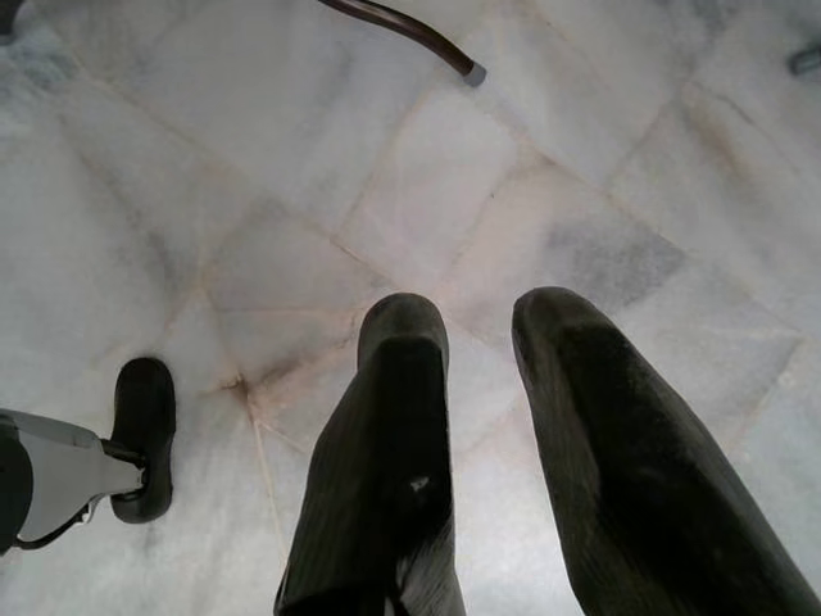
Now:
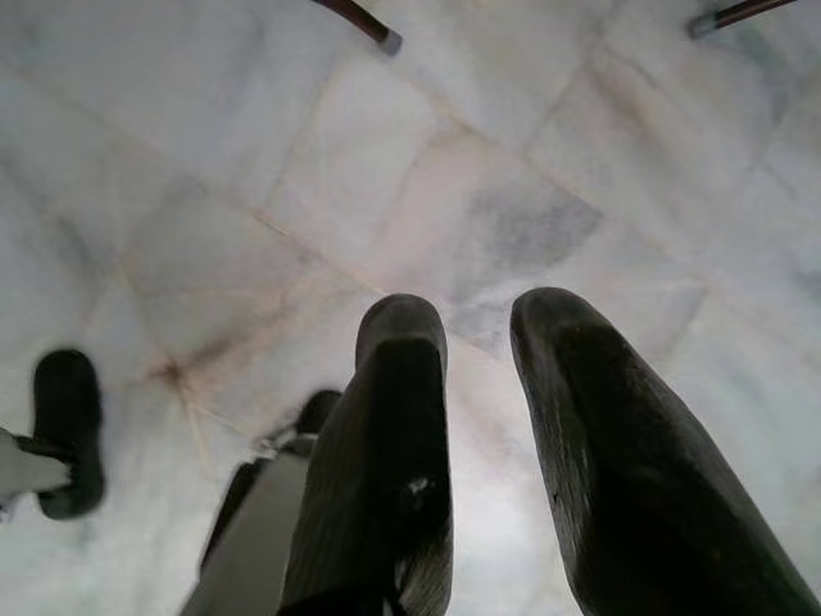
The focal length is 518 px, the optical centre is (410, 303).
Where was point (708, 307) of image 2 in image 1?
[801, 360]
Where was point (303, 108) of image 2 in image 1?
[384, 136]
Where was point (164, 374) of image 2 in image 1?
[234, 388]
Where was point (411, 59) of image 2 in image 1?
[494, 91]
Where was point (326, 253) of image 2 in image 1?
[398, 280]
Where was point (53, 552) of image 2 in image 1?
[120, 552]
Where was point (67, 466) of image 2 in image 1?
[140, 471]
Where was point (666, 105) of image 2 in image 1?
[761, 143]
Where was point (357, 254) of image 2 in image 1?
[428, 283]
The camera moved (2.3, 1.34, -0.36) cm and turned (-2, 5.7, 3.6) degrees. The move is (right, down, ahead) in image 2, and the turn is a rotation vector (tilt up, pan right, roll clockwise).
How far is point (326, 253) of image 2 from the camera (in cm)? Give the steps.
Match in image 1: (398, 280)
Lens distortion: small
With the camera's turn undone = (398, 280) rotated by (2, -5.7, -3.6) degrees = (344, 264)
Shift in x = 344 - 326 = 18 px
Pixels from centre = 344 - 410 = -66 px
Depth = (focal length · move right - pixels from centre · move ahead) / shift = (518 · 2.3 - (-66) · (-0.36)) / 18 = (1191.4 - 23.76) / 18 = 1167.64 / 18 = 64.9 cm
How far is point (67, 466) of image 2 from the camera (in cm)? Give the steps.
Match in image 1: (140, 471)
Lens distortion: small
With the camera's turn undone = (140, 471) rotated by (2, -5.7, -3.6) degrees = (86, 479)
Shift in x = 86 - 67 = 19 px
Pixels from centre = 86 - 410 = -324 px
Depth = (focal length · move right - pixels from centre · move ahead) / shift = (518 · 2.3 - (-324) · (-0.36)) / 19 = (1191.4 - 116.64) / 19 = 1074.76 / 19 = 56.6 cm
